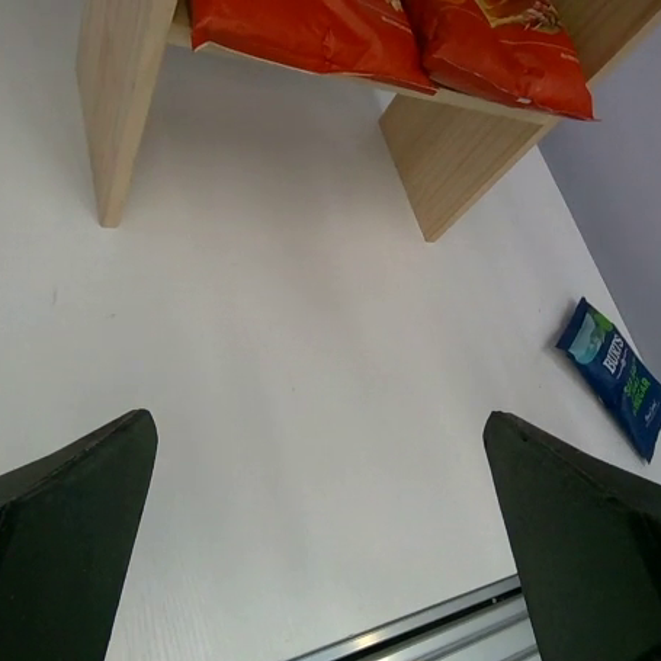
Aligning the TCP with the orange-red bag at column 506, row 51 requires a shift to the right.
Along the gripper's pointing direction, the orange-red bag at column 506, row 51 lies ahead of the fingertips by 40 cm.
